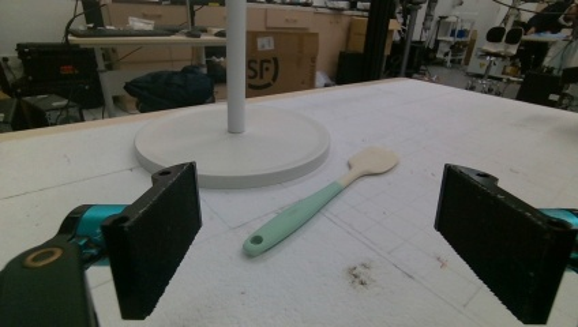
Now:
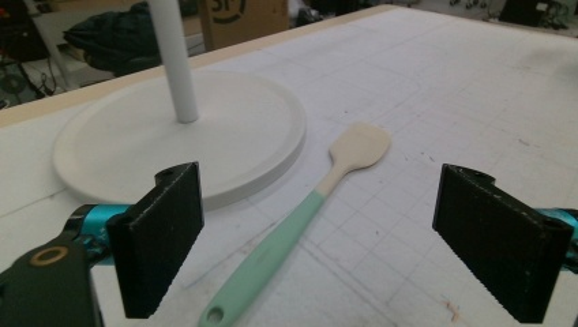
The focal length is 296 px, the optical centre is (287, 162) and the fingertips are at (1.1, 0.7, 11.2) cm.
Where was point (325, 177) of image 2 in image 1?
[344, 175]
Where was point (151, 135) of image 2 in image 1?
[208, 138]
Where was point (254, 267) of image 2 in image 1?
[286, 217]
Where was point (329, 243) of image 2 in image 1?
[345, 215]
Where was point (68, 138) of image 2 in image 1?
[145, 135]
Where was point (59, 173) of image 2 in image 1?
[139, 153]
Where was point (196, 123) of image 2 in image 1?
[243, 134]
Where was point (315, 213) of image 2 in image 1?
[334, 196]
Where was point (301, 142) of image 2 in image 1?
[326, 152]
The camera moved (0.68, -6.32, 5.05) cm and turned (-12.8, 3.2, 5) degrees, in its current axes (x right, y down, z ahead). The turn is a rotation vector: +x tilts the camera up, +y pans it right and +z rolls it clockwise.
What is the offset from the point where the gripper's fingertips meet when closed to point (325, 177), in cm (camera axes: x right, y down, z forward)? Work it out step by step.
Same point in image 1: (344, 175)
Lens distortion: small
Corrected for the turn = (344, 175) rotated by (12.8, -3.2, -5) degrees = (326, 104)
Shift in y = 104 − 177 = -73 px
Pixels from centre = 104 − 162 = -58 px
Depth = (focal length × move down − pixels from centre × move ahead) ÷ shift = (296 × (-6.32) − (-58) × 5.05) ÷ (-73) = (-1870.72 − (-292.9)) ÷ (-73) = -1577.82 ÷ (-73) = 21.6 cm
Right of the camera = (x − centre x) × depth ÷ focal length = (325 − 287) × 21.6 ÷ 296 = 2.8 cm
Down from the camera = (y − centre y) × depth ÷ focal length = (177 − 162) × 21.6 ÷ 296 = 1.1 cm
From the fingertips = (right, down, depth) − fingertips = (2.8, 1.1, 21.6) − (1.1, 0.7, 11.2) = (1.7, 0.4, 10.4) cm
If I closed now, would that point be between the fingertips? no
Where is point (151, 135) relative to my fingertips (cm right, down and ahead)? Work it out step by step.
Same point in image 1: (208, 138)
Lens distortion: small
Corrected for the turn = (208, 138) rotated by (12.8, -3.2, -5) degrees = (181, 76)
Shift in y = 76 − 135 = -59 px
Pixels from centre = 76 − 162 = -86 px
Depth = (focal length × move down − pixels from centre × move ahead) ÷ shift = (296 × (-6.32) − (-86) × 5.05) ÷ (-59) = (-1870.72 − (-434.3)) ÷ (-59) = -1436.42 ÷ (-59) = 24.3 cm
Right of the camera = (x − centre x) × depth ÷ focal length = (151 − 287) × 24.3 ÷ 296 = -11.2 cm
Down from the camera = (y − centre y) × depth ÷ focal length = (135 − 162) × 24.3 ÷ 296 = -2.2 cm
From the fingertips = (right, down, depth) − fingertips = (-11.2, -2.2, 24.3) − (1.1, 0.7, 11.2) = (-12.3, -2.9, 13.1) cm
If I closed now, would that point be between the fingertips? no
